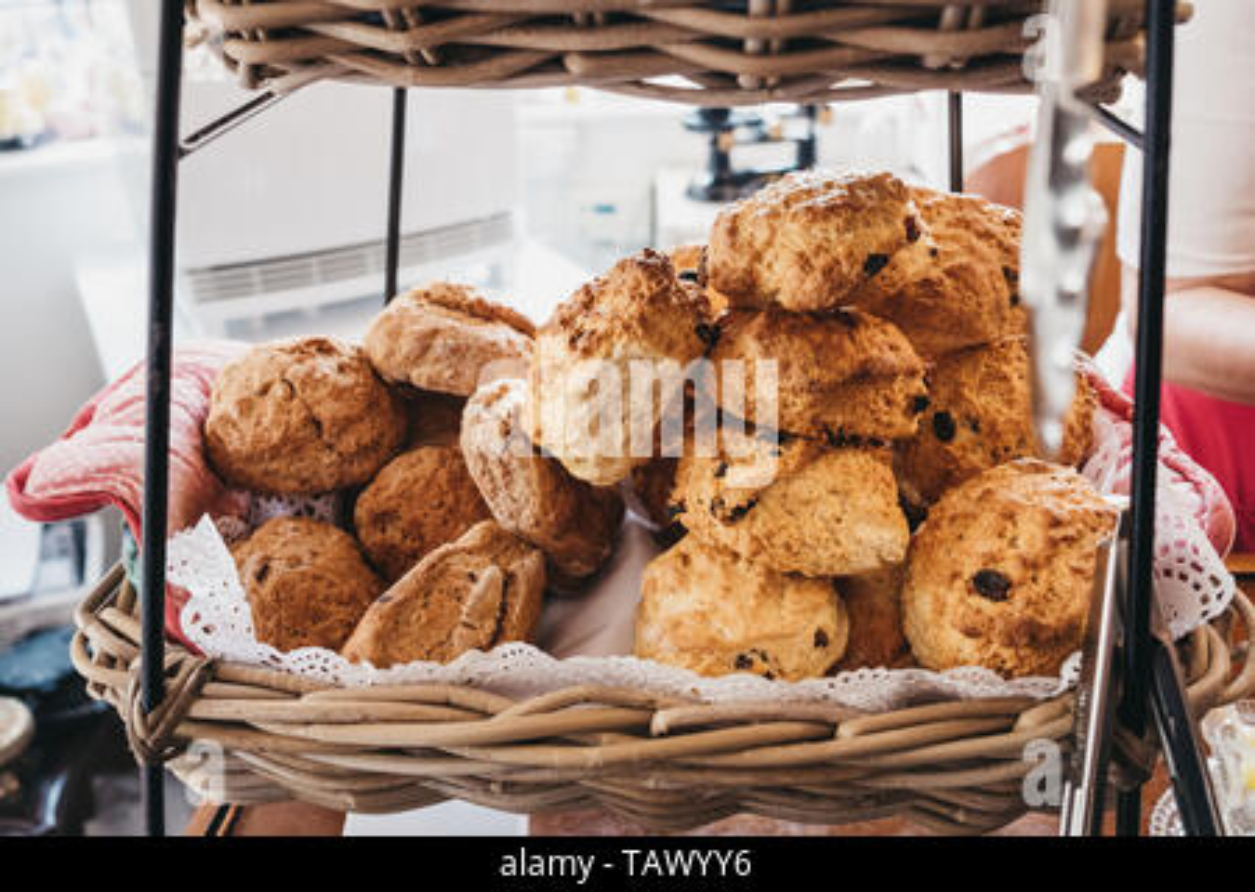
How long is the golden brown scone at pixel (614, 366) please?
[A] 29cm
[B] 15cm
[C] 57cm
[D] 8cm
D
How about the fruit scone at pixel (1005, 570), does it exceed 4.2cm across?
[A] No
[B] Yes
B
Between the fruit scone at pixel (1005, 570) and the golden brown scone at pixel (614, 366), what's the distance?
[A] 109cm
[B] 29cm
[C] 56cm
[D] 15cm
D
